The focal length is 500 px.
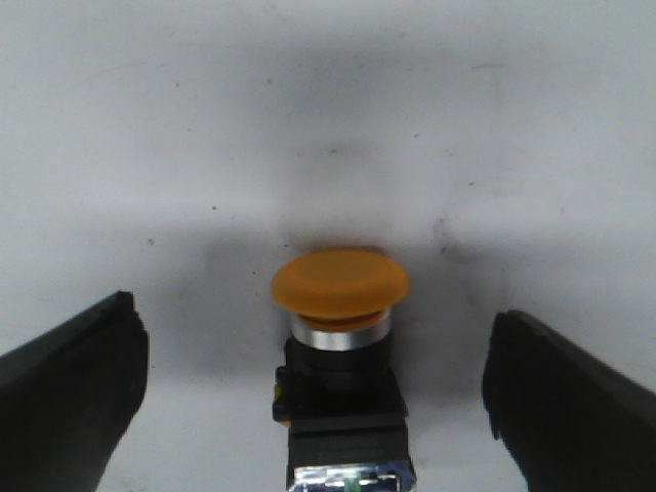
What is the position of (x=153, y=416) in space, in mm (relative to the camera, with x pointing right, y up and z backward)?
(-57, -63, -165)

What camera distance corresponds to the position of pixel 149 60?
147mm

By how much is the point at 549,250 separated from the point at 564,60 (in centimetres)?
5.9

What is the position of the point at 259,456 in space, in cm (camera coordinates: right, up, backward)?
(-2.3, -7.8, -17.0)

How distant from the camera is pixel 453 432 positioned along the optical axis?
173 mm

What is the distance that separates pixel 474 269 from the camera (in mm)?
163

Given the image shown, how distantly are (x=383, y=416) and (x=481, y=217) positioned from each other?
0.067 meters

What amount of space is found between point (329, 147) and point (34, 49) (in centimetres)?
8.9

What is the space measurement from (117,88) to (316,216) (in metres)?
0.069

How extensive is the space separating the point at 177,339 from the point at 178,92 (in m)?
0.077

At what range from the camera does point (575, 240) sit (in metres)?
0.163

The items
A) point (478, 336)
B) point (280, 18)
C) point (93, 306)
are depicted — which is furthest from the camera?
point (478, 336)

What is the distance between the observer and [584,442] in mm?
74

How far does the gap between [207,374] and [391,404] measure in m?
0.061

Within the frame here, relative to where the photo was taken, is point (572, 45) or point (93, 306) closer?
point (93, 306)

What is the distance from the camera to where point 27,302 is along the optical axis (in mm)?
157

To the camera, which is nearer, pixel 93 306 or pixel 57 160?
pixel 93 306

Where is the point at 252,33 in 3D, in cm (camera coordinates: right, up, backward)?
(-2.2, 5.5, -14.7)

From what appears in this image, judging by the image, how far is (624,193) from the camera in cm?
16.1

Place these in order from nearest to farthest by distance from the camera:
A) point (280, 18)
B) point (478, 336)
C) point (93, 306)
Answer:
point (93, 306)
point (280, 18)
point (478, 336)

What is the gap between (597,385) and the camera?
7.2 centimetres

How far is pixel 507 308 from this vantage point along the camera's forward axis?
166mm
